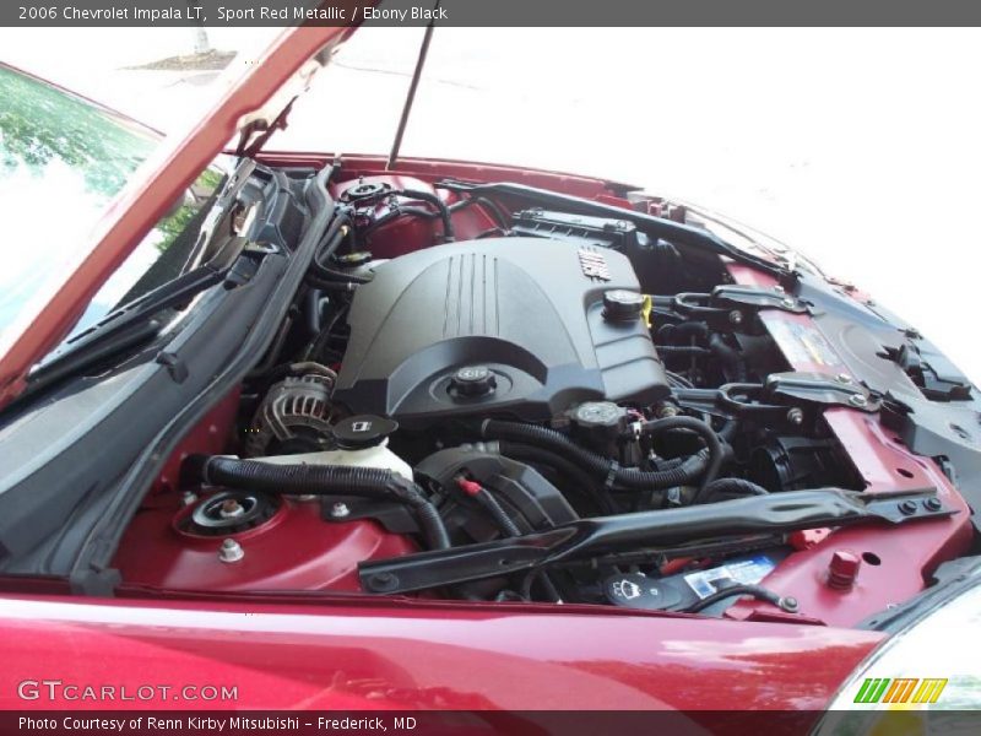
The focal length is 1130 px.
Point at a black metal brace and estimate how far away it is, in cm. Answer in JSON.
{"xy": [648, 532], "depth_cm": 137.5}
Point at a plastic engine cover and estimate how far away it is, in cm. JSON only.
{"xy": [496, 334], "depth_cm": 164.4}
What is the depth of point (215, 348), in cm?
151.0
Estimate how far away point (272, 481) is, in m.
1.409
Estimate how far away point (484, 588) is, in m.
1.373
